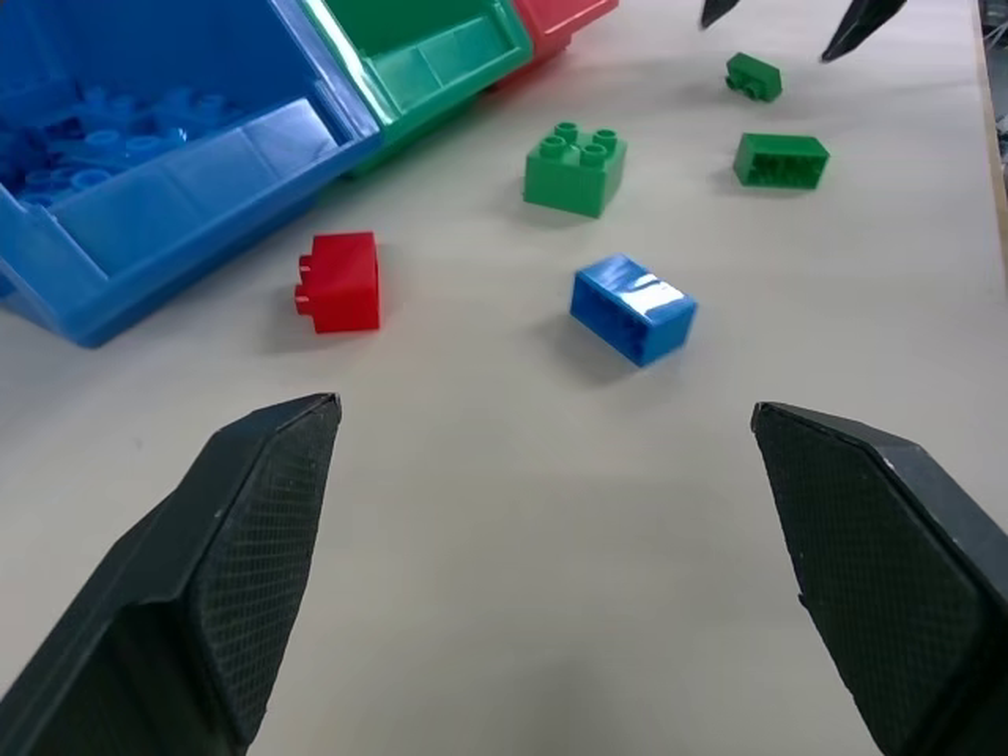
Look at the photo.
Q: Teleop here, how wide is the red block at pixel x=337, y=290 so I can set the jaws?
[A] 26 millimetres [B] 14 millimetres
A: [A]
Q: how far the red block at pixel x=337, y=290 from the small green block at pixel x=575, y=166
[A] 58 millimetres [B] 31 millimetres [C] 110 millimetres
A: [C]
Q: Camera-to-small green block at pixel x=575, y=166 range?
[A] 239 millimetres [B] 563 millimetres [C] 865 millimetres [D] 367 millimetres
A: [A]
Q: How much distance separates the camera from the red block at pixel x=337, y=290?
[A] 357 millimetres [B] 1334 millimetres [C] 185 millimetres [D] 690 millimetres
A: [C]
